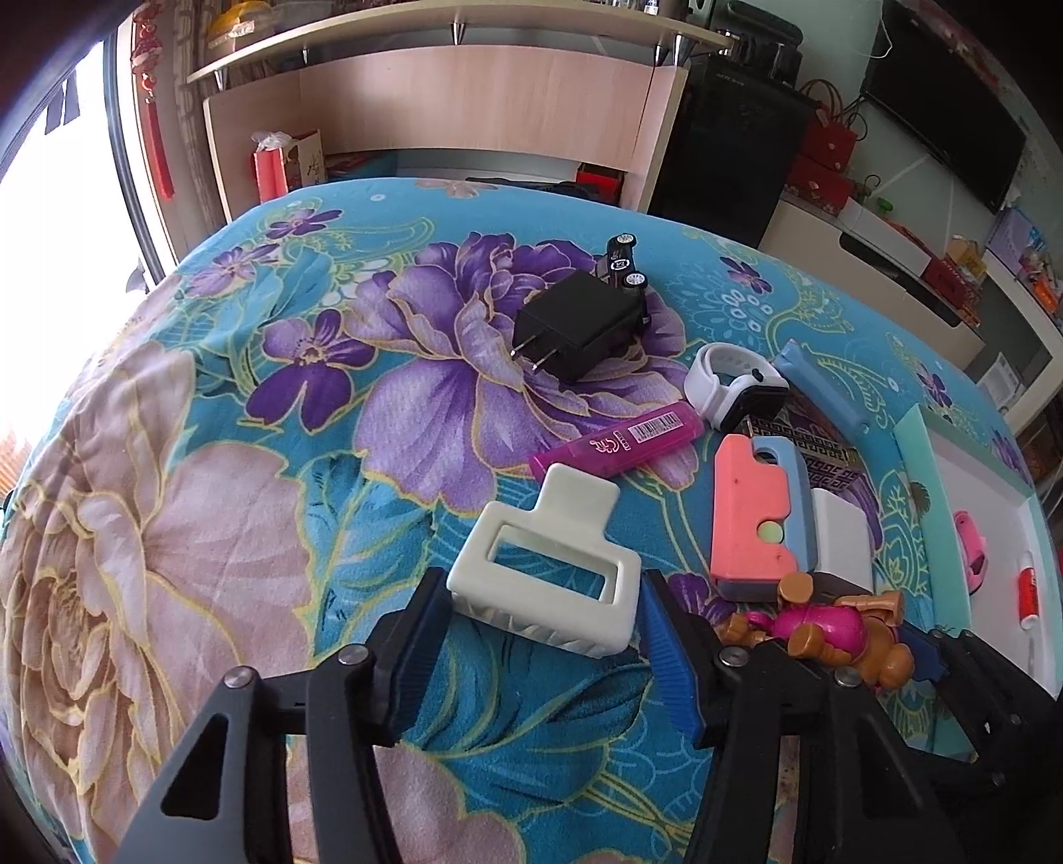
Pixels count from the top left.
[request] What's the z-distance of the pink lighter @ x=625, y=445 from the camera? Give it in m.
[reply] 0.159
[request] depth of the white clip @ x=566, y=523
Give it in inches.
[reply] 4.9
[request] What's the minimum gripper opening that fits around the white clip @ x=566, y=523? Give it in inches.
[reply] 2.0
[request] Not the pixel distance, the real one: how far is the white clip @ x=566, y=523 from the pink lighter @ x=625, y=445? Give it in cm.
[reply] 4.9
